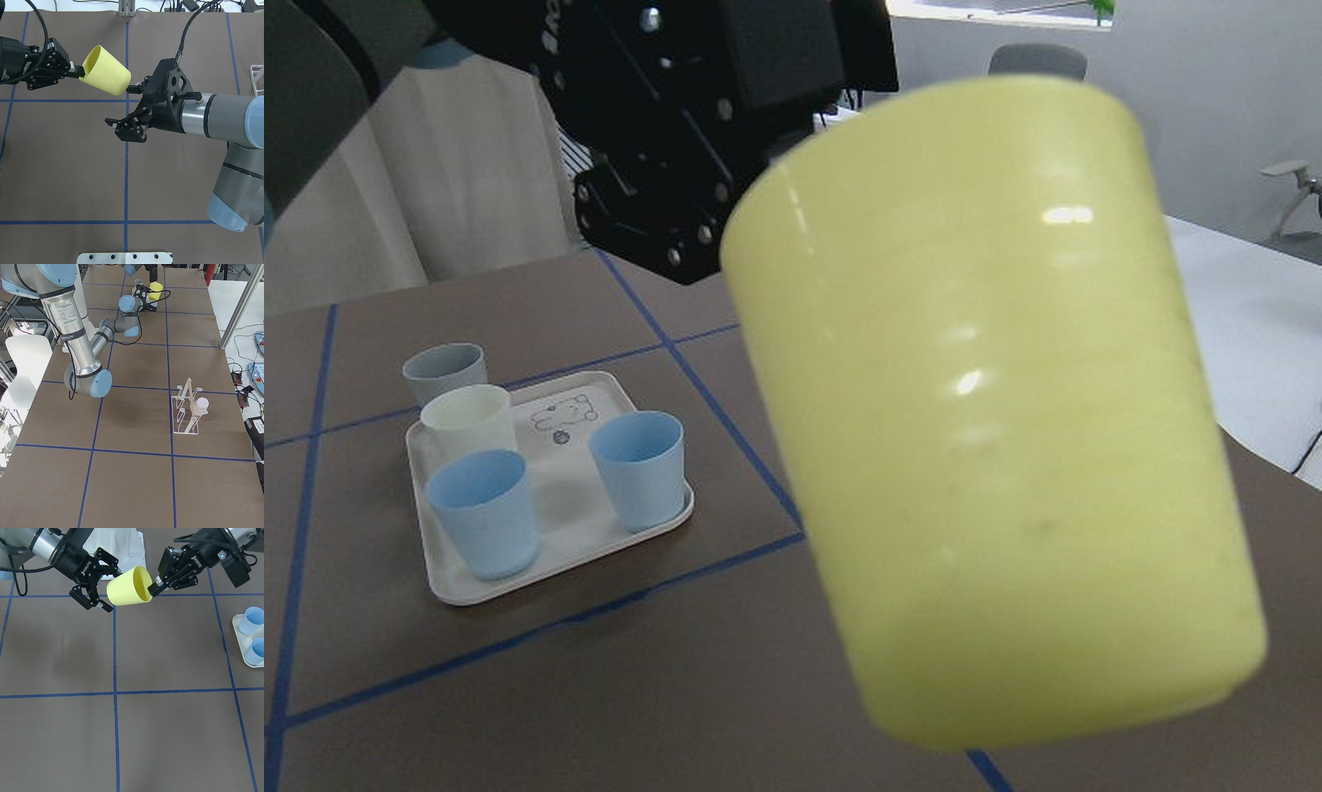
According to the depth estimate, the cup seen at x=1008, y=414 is 12.4 cm from the camera.
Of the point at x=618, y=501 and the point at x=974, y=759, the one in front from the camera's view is the point at x=974, y=759.
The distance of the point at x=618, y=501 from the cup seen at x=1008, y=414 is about 54.7 cm.
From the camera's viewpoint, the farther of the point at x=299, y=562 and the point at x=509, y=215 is the point at x=509, y=215.
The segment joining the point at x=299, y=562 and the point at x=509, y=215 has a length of 124.6 cm.
